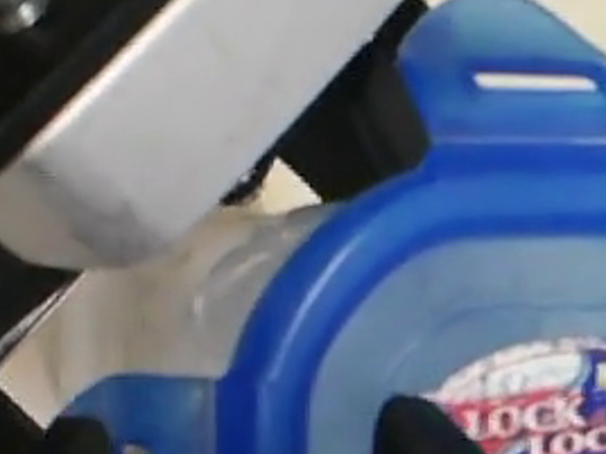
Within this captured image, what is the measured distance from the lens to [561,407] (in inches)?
5.84

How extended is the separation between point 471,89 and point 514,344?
0.111 feet

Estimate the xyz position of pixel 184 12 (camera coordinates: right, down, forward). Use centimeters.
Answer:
(-1.2, -2.3, 11.6)

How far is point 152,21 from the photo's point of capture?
0.376ft

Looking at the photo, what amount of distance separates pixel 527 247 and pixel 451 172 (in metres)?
0.015

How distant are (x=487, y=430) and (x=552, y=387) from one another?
1.1 centimetres

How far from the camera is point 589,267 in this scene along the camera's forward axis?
15.0 cm

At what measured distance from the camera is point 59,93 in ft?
0.366

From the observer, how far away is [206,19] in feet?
0.388

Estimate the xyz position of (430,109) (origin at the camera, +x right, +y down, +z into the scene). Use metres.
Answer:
(0.016, -0.015, 0.146)

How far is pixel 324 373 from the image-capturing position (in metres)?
0.136

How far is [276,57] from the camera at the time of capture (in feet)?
0.420

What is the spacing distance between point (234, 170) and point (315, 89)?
15 mm

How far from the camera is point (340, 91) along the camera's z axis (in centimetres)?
15.2

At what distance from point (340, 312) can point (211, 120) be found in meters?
0.029

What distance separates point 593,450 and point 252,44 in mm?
71

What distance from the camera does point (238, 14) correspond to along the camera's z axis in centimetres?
12.1

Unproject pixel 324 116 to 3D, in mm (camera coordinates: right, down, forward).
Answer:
(3, -15, 154)

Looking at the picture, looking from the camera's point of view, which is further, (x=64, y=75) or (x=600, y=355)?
(x=600, y=355)
